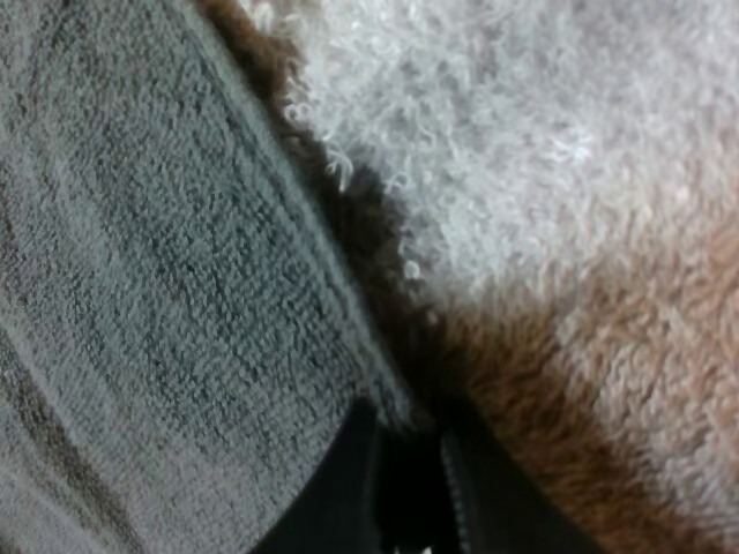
Could you work out the distance between pixel column 639, row 140 and pixel column 274, row 477?
A) 21.4 cm
B) 10.1 cm
C) 45.4 cm
D) 4.7 cm
Answer:
B
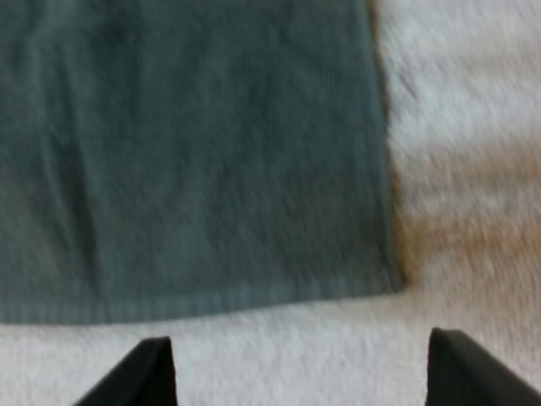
Could you work out the distance between pixel column 492, row 137 and pixel column 269, row 299?
A) 5.6 cm
B) 11.3 cm
Answer:
B
